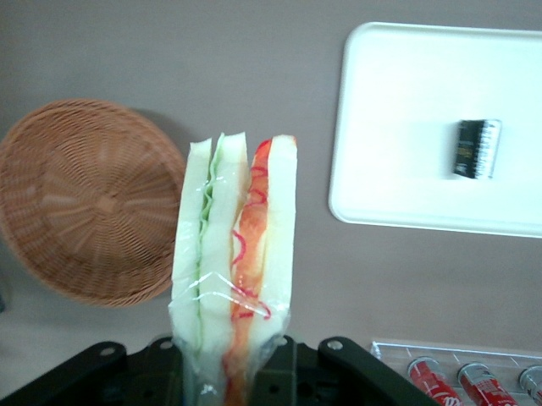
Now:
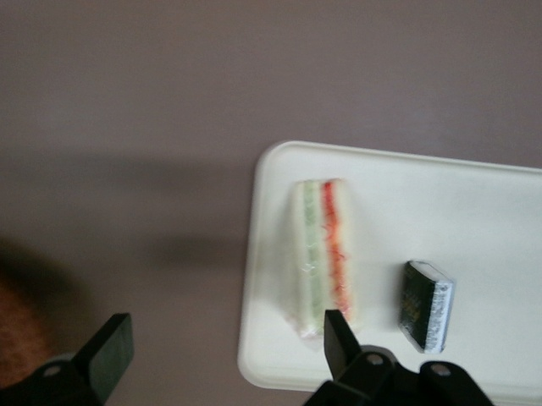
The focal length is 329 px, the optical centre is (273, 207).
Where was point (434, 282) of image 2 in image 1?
[484, 120]
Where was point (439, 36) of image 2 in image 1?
out of view
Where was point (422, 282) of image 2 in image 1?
[474, 127]
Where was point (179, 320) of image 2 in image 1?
hidden
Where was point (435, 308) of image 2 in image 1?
[484, 141]
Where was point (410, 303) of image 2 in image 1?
[463, 146]
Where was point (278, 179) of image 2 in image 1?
[360, 54]
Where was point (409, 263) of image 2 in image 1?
[462, 120]
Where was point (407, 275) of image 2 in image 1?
[461, 127]
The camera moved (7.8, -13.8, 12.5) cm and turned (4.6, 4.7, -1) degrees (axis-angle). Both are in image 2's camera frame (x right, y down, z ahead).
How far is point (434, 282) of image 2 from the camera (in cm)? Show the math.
In image 1: (484, 120)
Lens distortion: small
Corrected for the turn = (484, 120) rotated by (-4.6, -4.7, 1) degrees = (446, 154)
Parallax in y = 154 - 282 = -128 px
Pixels from centre = 154 - 207 = -53 px
Depth = (focal length * move down - pixels from centre * move ahead) / parallax = (329 * (-13.8) - (-53) * 12.5) / (-128) = (-4540.2 - (-662.5)) / (-128) = -3877.7 / (-128) = 30.3 cm
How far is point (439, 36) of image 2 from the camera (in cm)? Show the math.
In image 1: out of view, so can't triangulate
Depth by eye ≈ 31.9 cm
